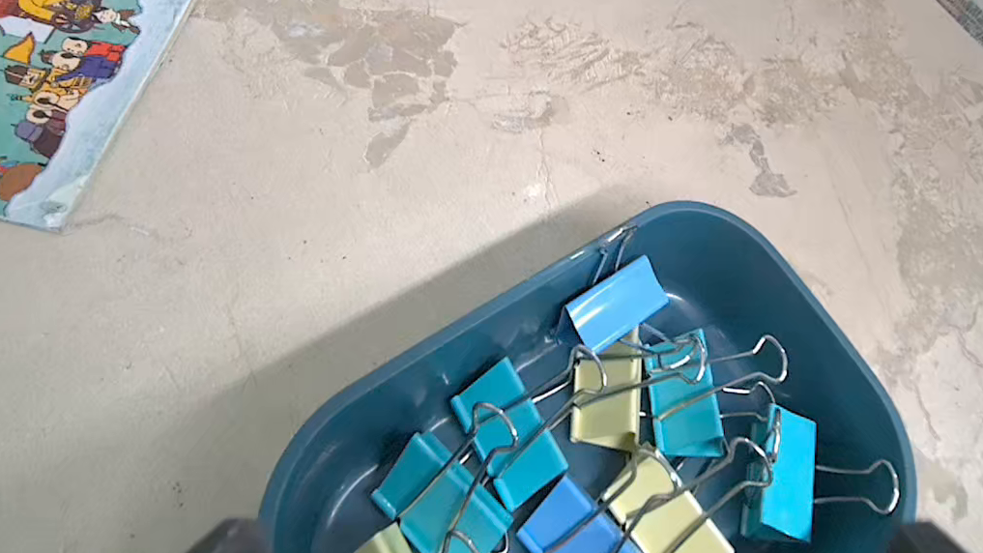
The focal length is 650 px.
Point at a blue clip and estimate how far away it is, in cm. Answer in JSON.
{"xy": [610, 310], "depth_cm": 30.3}
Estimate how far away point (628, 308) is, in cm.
30.8
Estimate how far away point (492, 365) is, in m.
0.29
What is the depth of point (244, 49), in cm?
35.7
